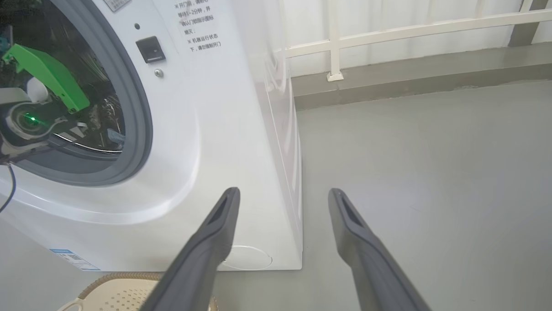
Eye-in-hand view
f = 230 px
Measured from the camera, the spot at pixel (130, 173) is 32.4 cm away.
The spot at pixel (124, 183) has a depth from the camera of 33.8 cm.
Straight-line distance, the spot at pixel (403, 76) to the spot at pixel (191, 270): 105.1 cm.
